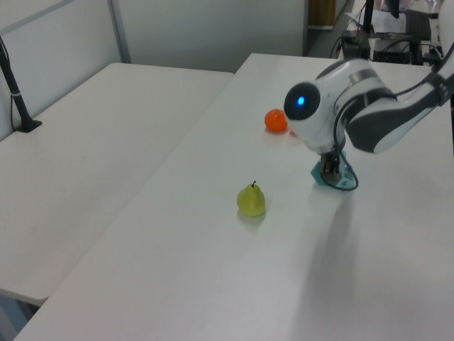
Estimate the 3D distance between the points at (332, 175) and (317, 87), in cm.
27.7
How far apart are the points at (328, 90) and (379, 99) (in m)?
0.085
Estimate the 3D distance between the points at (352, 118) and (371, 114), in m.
0.035
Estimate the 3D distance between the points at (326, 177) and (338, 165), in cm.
3.9
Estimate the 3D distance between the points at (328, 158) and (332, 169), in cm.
2.7
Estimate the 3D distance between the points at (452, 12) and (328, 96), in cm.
24.1
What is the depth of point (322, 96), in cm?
74.1
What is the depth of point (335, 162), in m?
0.994
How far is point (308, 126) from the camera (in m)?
0.767
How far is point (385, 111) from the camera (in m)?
0.721
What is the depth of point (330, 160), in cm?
95.8
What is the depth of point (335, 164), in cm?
98.8
